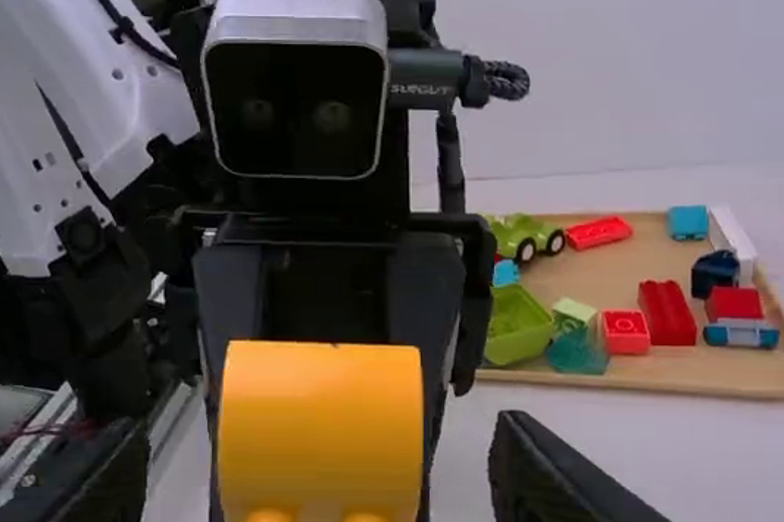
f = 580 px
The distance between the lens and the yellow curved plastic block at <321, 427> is 3 inches.
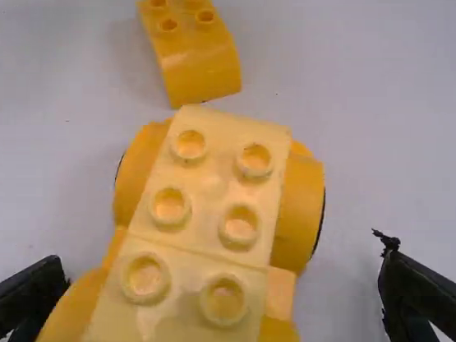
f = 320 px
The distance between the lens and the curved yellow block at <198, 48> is 5 inches.
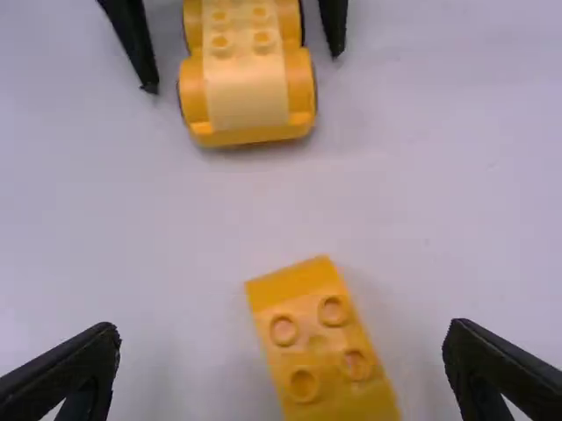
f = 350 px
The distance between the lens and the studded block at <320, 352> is 4 inches.
